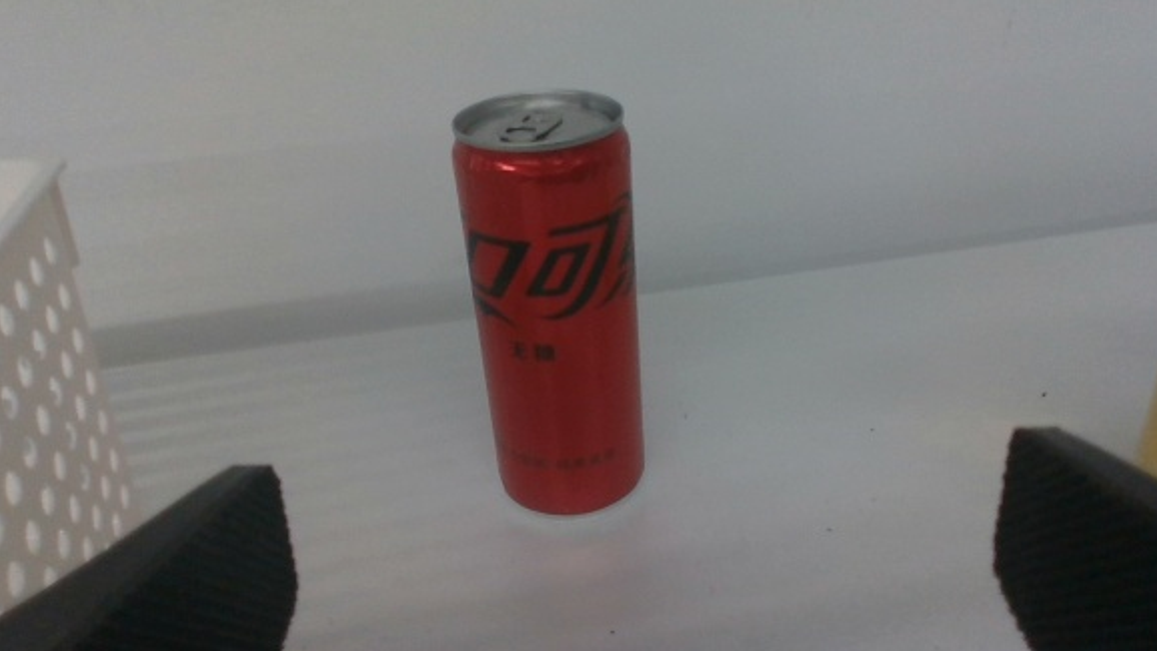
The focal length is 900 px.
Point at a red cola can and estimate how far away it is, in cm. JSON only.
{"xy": [539, 149], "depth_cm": 26.9}
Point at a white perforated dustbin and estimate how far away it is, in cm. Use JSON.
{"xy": [51, 505], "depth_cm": 24.8}
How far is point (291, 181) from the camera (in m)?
0.48
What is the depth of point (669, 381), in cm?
42.9
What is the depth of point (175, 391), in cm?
44.4
